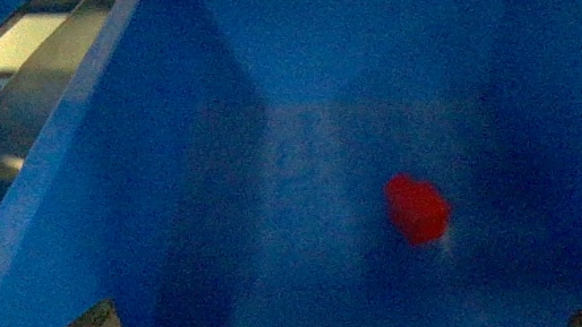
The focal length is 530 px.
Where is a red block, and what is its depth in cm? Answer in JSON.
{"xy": [417, 208], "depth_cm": 42.2}
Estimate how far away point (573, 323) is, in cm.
9.8
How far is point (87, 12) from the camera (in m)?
0.766
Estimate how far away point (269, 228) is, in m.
0.457
